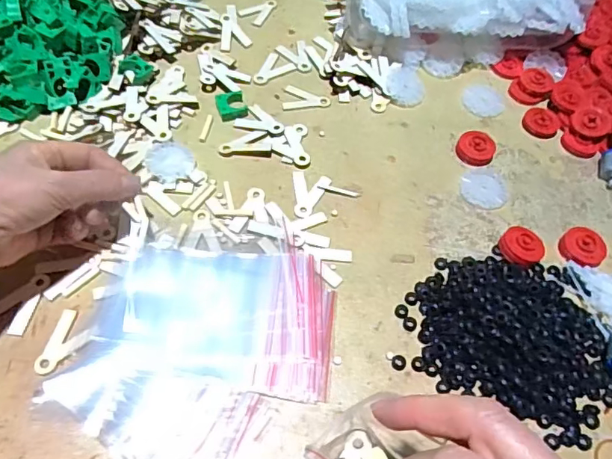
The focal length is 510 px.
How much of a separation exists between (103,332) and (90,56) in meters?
0.268

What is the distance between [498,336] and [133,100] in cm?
35.2

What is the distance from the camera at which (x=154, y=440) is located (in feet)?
1.016

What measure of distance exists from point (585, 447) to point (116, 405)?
298 millimetres

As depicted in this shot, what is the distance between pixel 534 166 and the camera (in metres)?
0.450

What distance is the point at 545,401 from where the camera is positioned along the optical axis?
332 millimetres

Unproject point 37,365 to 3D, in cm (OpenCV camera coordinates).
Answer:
(-17.5, 8.9, 32.7)

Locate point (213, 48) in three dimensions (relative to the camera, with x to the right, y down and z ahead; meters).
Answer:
(-0.092, -0.179, 0.498)

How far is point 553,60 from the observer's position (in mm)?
506

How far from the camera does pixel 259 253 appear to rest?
381 millimetres

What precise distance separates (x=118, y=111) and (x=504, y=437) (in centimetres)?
38.5

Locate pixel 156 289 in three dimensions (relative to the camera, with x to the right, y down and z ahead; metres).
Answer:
(-0.105, 0.042, 0.355)

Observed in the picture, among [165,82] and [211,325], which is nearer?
[211,325]

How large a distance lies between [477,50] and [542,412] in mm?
349

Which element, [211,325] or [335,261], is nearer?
[211,325]

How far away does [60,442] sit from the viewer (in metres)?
0.307

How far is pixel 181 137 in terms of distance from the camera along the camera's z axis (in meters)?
0.440

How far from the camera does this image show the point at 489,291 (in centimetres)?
36.1

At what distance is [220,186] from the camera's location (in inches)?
16.38

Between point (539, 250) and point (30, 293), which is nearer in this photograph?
point (30, 293)

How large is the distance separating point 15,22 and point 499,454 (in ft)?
1.694

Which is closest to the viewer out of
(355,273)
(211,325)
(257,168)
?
(211,325)

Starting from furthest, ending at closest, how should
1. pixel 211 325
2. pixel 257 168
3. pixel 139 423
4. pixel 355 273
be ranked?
pixel 257 168
pixel 355 273
pixel 211 325
pixel 139 423
